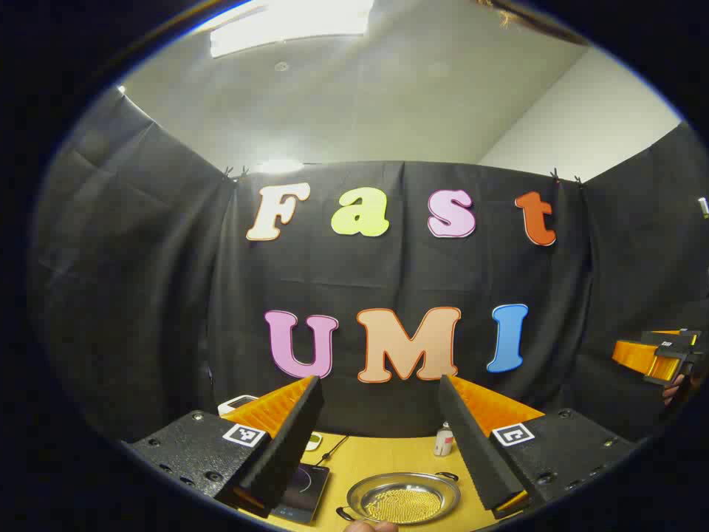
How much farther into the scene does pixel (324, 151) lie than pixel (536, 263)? ~59.5 inches
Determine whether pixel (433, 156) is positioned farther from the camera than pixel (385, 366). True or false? true
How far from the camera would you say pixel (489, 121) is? ~50.7 inches
